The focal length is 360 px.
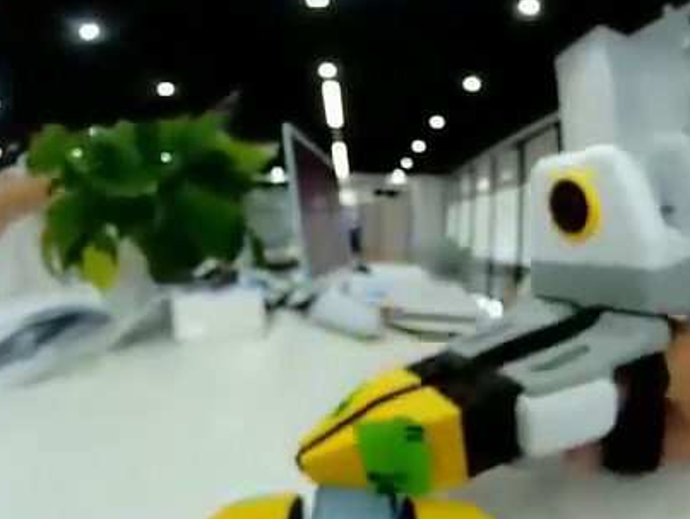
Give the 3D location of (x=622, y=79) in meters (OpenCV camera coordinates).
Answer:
(1.815, -1.360, 1.745)

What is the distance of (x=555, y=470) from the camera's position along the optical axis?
135mm

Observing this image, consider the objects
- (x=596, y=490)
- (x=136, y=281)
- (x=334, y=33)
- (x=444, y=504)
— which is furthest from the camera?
(x=334, y=33)

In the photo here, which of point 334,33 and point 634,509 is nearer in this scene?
point 634,509

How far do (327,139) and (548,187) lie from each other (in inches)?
242.33

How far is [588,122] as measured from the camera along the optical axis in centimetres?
213.7

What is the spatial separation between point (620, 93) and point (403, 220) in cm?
513.4

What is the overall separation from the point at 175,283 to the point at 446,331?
0.312 m

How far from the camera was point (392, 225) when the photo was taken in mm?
6882

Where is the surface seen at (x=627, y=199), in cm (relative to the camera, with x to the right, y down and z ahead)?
(9.8, -2.7, 10.1)

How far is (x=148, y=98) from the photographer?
12.418 feet

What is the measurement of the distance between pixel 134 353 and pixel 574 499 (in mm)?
368

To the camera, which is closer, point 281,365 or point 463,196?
point 281,365

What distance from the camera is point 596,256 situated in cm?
11.8

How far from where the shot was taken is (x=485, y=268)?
4.959m

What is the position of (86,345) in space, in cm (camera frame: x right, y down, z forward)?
(-26.9, 7.3, 30.3)

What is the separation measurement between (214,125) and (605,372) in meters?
0.431

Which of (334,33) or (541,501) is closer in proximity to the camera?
(541,501)

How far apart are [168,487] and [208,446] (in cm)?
3.9

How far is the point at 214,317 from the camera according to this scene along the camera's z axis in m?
0.366

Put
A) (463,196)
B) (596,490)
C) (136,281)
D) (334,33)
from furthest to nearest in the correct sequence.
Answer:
(463,196) → (334,33) → (136,281) → (596,490)

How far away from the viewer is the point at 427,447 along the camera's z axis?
0.286 feet

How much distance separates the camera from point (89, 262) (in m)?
0.338
